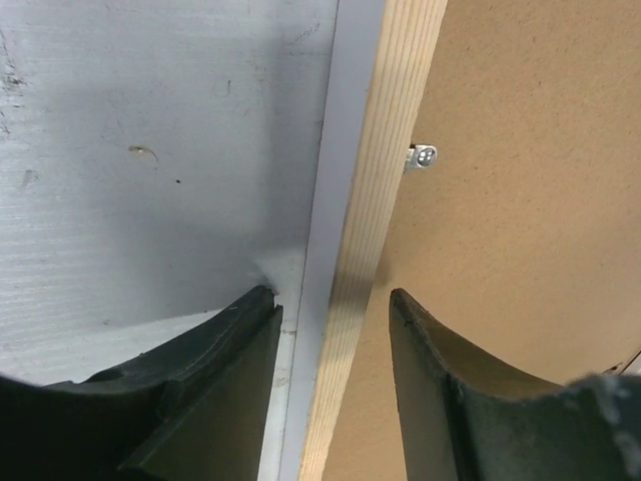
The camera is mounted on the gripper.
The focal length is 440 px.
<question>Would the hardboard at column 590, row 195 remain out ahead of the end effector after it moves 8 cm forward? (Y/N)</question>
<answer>N</answer>
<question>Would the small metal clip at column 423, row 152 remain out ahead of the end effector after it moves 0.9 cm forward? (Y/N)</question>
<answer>Y</answer>
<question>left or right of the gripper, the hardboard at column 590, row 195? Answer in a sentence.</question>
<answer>With the gripper as reference, the hardboard at column 590, row 195 sits to the right.</answer>
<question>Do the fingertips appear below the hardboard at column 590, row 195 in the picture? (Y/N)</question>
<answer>Y.</answer>
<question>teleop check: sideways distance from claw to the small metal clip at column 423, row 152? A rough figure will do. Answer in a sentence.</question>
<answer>The lateral offset of the small metal clip at column 423, row 152 from the gripper fingertips is 0.03 m to the right.</answer>
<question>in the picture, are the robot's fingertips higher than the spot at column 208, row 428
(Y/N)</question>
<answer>Y.</answer>
